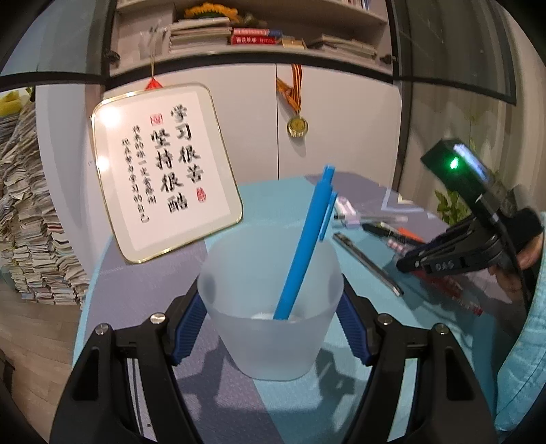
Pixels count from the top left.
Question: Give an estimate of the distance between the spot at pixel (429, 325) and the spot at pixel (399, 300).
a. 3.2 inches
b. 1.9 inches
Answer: b. 1.9 inches

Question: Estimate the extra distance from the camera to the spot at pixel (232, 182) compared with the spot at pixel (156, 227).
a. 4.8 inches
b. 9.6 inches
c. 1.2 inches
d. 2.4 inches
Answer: d. 2.4 inches

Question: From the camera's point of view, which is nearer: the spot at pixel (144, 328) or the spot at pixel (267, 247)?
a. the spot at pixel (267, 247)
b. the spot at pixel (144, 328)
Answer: b. the spot at pixel (144, 328)

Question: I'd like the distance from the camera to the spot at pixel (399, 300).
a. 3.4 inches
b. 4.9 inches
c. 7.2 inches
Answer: c. 7.2 inches

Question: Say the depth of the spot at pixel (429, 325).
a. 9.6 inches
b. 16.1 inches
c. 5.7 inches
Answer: c. 5.7 inches

